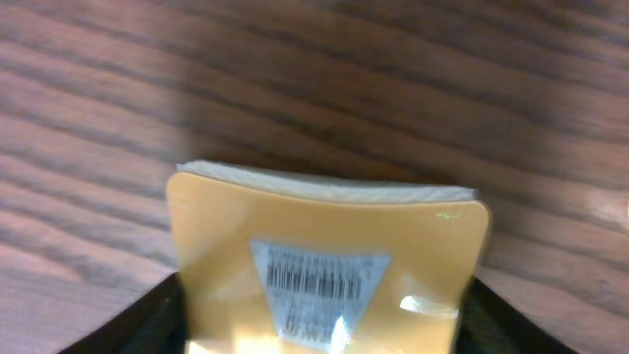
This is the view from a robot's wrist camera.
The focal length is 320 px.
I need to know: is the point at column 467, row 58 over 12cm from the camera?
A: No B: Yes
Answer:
A: No
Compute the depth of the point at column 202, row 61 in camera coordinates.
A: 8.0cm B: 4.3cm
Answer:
A: 8.0cm
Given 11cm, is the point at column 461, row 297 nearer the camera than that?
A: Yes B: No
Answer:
A: Yes
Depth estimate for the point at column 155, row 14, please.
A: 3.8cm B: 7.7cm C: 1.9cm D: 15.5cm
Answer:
B: 7.7cm
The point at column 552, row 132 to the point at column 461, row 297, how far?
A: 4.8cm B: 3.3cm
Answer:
A: 4.8cm
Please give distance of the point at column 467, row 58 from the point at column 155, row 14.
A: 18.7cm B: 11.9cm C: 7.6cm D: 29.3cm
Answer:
C: 7.6cm
